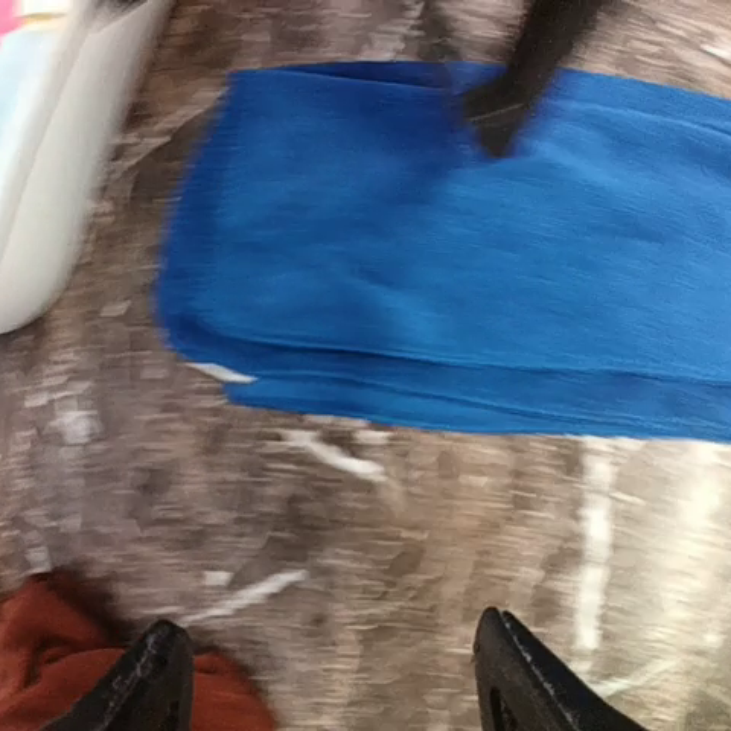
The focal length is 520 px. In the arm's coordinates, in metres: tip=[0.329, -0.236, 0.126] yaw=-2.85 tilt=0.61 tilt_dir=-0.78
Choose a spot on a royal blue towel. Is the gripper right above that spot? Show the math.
Royal blue towel: pixel (614, 280)
Spot straight below the gripper: (421, 531)
Offset right in the image ≈ 0.080 m
Offset up in the image ≈ 0.093 m
Image right, in the arm's axes = (cos(yaw), sin(yaw)) = (cos(-2.85), sin(-2.85)) = (-0.958, -0.287)
Image up, in the arm's axes = (-sin(yaw), cos(yaw)) = (0.287, -0.958)
Move = offset right × image right + offset up × image up = 0.080 × (-0.958, -0.287) + 0.093 × (0.287, -0.958) = (-0.050, -0.112) m
Target = tip + move = (0.329, -0.236) + (-0.050, -0.112) = (0.279, -0.348) m
Length of the move = √((-0.050)² + (-0.112)²) = 0.123 m
Lined up (within 0.02 m)? 0.123 ≥ 0.02, so no
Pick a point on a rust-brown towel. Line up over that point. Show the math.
Rust-brown towel: pixel (49, 646)
Spot straight below the gripper: (421, 531)
Offset right in the image ≈ -0.191 m
Offset up in the image ≈ -0.080 m
Image right, in the arm's axes = (cos(yaw), sin(yaw)) = (cos(-2.85), sin(-2.85)) = (-0.958, -0.287)
Image up, in the arm's axes = (-sin(yaw), cos(yaw)) = (0.287, -0.958)
Move = offset right × image right + offset up × image up = -0.191 × (-0.958, -0.287) + (-0.080) × (0.287, -0.958) = (0.160, 0.131) m
Target = tip + move = (0.329, -0.236) + (0.160, 0.131) = (0.489, -0.105) m
Length of the move = √(0.160² + 0.131²) = 0.207 m
Already lined up (within 0.02 m)? 0.207 ≥ 0.02, so no
